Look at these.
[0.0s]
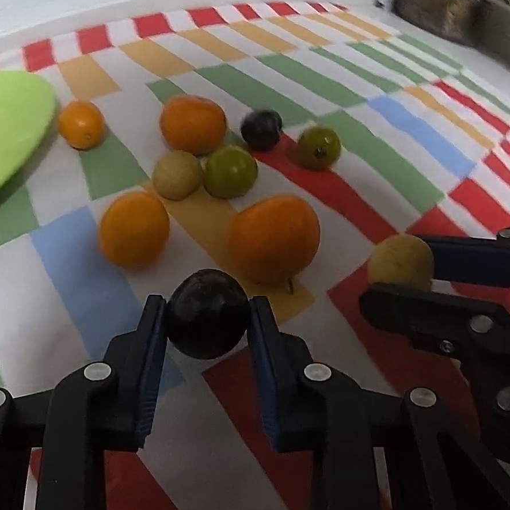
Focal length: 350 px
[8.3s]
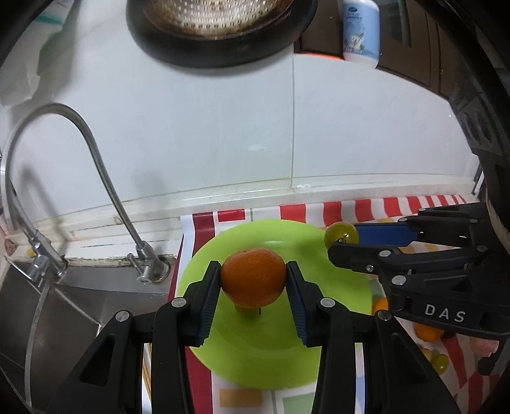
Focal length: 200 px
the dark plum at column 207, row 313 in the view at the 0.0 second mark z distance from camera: 11 centimeters
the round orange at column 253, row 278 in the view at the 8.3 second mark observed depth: 10 centimeters
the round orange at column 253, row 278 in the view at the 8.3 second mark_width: 4 centimeters
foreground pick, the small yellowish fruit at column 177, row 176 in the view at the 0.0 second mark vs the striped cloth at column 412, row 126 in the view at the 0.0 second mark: The small yellowish fruit
